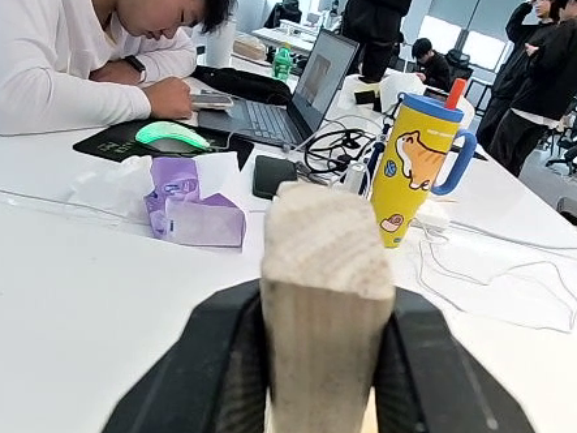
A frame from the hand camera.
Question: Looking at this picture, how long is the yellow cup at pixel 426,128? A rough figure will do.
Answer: approximately 21 centimetres

